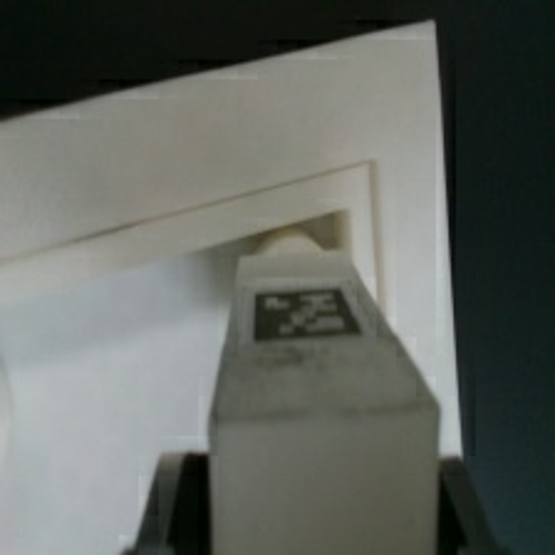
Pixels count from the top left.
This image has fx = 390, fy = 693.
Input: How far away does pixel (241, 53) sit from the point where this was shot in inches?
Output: 5 in
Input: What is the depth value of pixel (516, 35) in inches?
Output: 6 in
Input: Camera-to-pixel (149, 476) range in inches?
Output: 6 in
